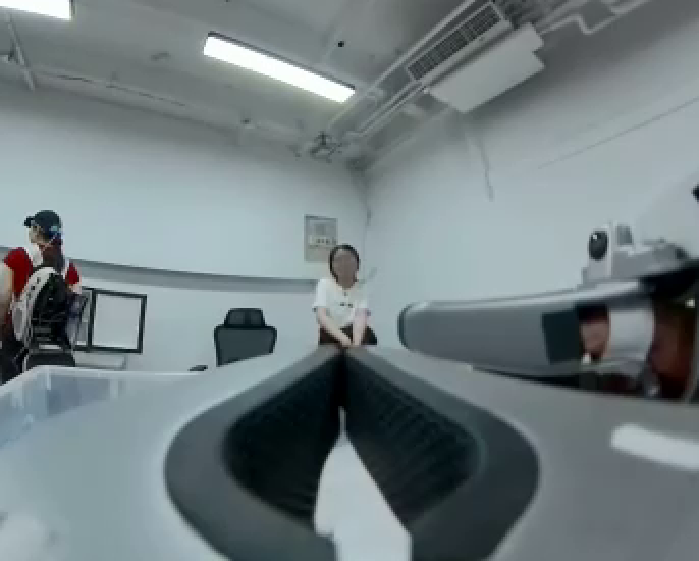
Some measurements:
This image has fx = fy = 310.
Compute the norm of the vector from the surface at 131,351 to the surface at 239,137. Answer in cm. No need to be exact. Leave out the unit.
228
From the camera, how far is the surface at 431,19? Answer in cm. No need to be exact. Leave out the unit.
192
What is the distance between the camera and the surface at 469,109? Answer in cm. No need to be exact. Leave out the unit.
236
what depth is the surface at 371,205 at
Answer in cm. No need to be exact. Leave out the unit.
385
quick q: the surface at 149,347 under 130 centimeters from the cam? Write 1 for yes and 0 for no.
0
Which is the more distant of the surface at 119,288 and the surface at 239,137?
surface at 239,137
Compute the depth of the surface at 131,351 in camera coordinates. Answer in cm. No need to be exact. Leave out the unit.
207
